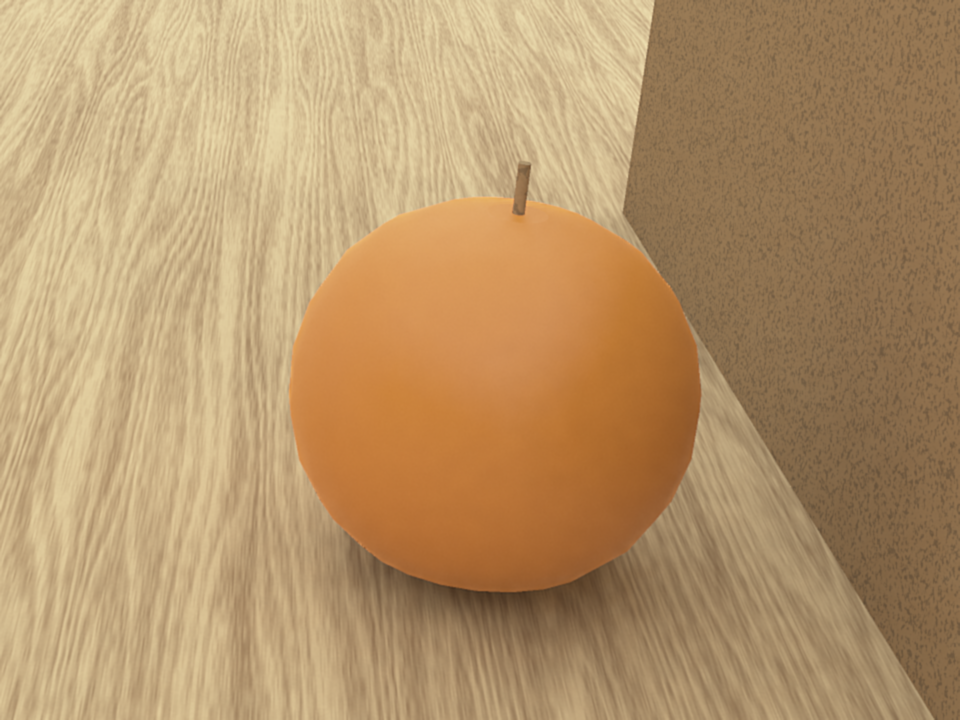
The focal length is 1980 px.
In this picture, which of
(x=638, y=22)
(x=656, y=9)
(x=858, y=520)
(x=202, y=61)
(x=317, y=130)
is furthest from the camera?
(x=638, y=22)

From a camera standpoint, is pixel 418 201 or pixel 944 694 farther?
pixel 418 201

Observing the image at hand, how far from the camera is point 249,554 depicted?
0.402 meters

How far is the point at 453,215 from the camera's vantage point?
0.381 metres

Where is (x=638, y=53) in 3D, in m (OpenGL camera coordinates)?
(0.071, 0.137, -0.881)

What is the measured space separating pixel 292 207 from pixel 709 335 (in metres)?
0.149

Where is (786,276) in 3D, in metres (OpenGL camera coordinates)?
(0.074, 0.020, -0.477)

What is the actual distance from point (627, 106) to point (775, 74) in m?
0.294

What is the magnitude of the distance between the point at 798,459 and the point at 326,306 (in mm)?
136

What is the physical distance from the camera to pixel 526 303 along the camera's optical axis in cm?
36.0

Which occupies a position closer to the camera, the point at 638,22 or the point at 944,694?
the point at 944,694

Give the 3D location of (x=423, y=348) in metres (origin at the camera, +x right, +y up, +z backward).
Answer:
(-0.010, 0.002, -0.359)

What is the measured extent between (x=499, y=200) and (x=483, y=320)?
4.2cm

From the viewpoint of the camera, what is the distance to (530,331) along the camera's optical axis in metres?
0.358

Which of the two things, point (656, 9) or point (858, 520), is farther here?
point (656, 9)

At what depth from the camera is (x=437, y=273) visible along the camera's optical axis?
0.365m

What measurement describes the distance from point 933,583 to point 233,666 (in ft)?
0.437

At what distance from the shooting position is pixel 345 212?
618 millimetres

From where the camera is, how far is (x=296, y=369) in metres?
0.383

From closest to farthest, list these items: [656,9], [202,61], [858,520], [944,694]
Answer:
[944,694]
[858,520]
[656,9]
[202,61]

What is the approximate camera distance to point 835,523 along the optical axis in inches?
17.03

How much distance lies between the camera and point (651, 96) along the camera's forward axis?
0.623 m

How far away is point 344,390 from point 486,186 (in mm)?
303
